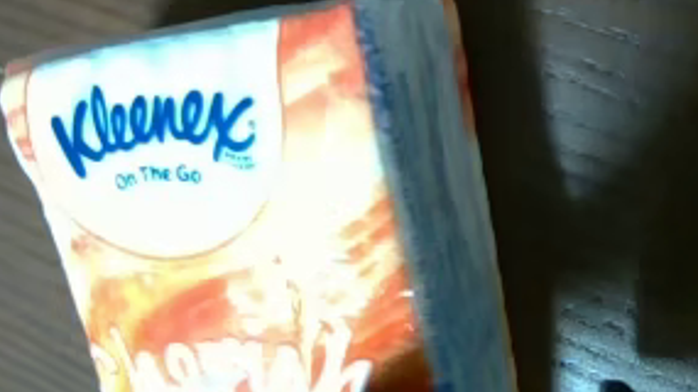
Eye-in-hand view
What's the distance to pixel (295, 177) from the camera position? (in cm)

About 8.5 cm.

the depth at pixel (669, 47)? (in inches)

Looks like 3.5 in.

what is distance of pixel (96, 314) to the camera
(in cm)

It's 10.4 cm away.

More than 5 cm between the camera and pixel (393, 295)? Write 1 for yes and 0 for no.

1

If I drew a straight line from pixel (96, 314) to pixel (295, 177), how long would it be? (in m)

About 0.035 m apart.

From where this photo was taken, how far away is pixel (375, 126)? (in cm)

8.0 cm.

